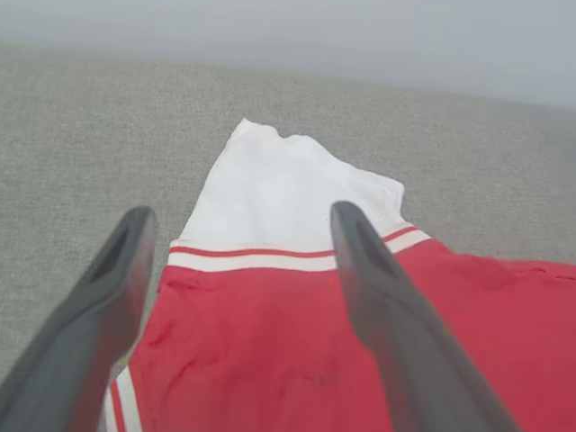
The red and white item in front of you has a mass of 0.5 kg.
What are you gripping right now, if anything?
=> You aren't gripping anything; your fingers are apart.
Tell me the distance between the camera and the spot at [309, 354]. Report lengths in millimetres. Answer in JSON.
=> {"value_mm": 243}
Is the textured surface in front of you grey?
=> Yes, it's grey.
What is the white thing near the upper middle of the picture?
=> A piece of white fabric
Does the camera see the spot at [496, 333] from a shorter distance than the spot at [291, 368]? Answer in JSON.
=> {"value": false}
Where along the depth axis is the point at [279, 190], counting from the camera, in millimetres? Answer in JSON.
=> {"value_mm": 303}
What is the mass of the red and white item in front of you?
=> The red and white item has a mass of 0.5 kg.
